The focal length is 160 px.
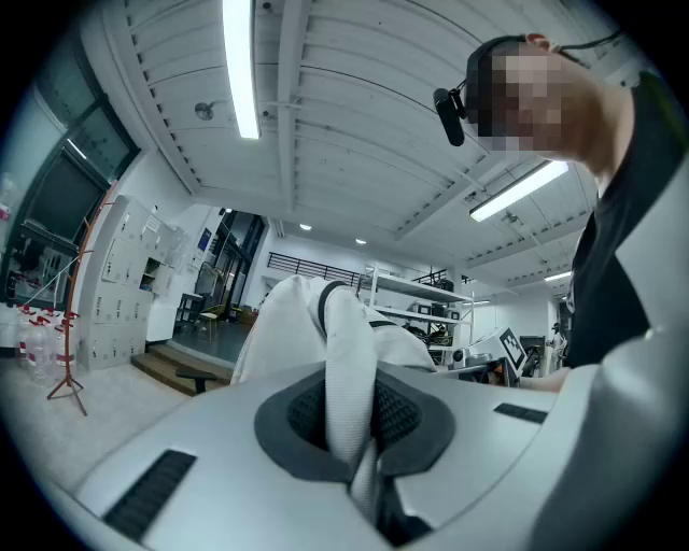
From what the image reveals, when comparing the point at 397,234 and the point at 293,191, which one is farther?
the point at 397,234

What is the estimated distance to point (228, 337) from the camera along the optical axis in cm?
319.5

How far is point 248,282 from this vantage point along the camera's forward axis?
572.6 centimetres

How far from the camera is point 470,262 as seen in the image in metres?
3.08

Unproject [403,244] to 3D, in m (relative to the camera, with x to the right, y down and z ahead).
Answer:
(1.032, -0.573, 2.906)

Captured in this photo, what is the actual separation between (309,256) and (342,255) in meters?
1.35

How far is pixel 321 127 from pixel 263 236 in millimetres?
5757

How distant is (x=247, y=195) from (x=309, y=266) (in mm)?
4012

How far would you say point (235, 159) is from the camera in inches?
66.42

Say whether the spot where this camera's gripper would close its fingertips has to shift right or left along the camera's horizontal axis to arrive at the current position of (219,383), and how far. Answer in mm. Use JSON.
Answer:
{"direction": "left", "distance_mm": 1661}

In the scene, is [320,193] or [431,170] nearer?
[431,170]

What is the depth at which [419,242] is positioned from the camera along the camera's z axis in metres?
2.97

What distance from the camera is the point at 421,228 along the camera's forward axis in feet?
7.61

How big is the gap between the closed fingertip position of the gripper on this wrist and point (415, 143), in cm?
190.5

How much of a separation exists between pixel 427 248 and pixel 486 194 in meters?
1.56

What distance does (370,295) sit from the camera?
77.00 inches

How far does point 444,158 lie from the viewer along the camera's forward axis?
1335 millimetres

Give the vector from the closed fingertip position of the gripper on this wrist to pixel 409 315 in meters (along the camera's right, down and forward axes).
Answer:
(0.824, 0.489, 1.963)

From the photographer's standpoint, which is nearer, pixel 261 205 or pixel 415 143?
pixel 415 143

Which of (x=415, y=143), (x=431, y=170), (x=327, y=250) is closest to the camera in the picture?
(x=415, y=143)

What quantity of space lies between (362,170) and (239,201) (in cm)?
211.7

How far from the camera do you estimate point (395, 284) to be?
7.481ft

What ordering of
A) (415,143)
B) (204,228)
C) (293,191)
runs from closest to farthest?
(415,143)
(293,191)
(204,228)

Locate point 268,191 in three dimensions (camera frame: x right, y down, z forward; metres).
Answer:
(-1.283, -1.378, 2.318)

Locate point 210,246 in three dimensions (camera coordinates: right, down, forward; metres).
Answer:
(-3.722, -0.779, 3.617)

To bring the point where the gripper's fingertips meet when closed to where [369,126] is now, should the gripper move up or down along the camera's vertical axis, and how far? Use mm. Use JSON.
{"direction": "up", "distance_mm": 1461}

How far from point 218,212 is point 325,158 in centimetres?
310.6
